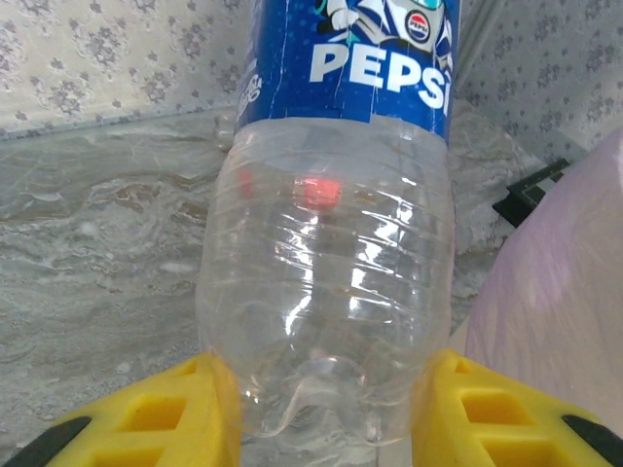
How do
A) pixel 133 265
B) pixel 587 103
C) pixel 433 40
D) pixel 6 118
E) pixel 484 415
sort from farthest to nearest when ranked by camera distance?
pixel 587 103 → pixel 6 118 → pixel 133 265 → pixel 433 40 → pixel 484 415

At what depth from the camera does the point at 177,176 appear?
0.499 meters

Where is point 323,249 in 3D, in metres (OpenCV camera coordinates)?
(0.002, 0.003, 0.084)

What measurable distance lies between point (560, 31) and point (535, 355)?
78.1 centimetres

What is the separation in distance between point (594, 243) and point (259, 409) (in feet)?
0.390

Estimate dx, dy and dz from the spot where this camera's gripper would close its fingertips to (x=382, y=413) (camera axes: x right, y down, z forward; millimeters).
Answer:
(11, -2, -22)

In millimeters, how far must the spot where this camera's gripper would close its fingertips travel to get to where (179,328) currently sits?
315

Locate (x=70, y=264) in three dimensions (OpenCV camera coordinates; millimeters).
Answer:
(-254, 31, 390)

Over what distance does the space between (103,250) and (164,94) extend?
28.2 centimetres

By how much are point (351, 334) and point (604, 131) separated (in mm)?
818

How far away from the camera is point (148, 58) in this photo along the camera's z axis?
52.4cm

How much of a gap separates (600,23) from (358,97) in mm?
797

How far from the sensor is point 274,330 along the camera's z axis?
0.081m

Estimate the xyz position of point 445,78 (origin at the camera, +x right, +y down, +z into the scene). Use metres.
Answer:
(0.033, -0.039, 0.096)

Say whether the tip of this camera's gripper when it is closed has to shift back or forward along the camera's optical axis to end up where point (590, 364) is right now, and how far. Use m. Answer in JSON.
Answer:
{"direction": "forward", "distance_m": 0.028}

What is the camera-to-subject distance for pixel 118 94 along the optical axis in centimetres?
53.7

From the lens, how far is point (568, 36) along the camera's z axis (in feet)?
2.247

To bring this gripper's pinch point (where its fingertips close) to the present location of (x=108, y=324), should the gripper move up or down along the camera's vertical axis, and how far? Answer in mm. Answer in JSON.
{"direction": "down", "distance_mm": 51}

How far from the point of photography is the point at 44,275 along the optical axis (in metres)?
0.377

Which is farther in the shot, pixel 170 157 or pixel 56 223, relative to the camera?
pixel 170 157

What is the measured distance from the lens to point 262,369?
7.9cm

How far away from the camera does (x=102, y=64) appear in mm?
498

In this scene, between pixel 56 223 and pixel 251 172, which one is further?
pixel 56 223

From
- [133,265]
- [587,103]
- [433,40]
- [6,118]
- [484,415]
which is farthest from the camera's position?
[587,103]

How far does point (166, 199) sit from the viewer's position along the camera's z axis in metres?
0.471

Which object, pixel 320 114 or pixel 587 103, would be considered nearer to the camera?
pixel 320 114

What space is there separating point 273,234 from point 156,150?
497mm
